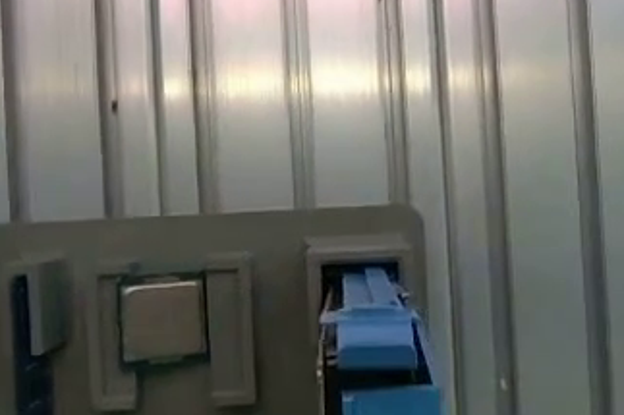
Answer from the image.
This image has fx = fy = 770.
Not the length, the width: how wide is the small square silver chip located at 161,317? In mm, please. 32 millimeters
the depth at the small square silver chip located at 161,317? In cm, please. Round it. 30 centimeters
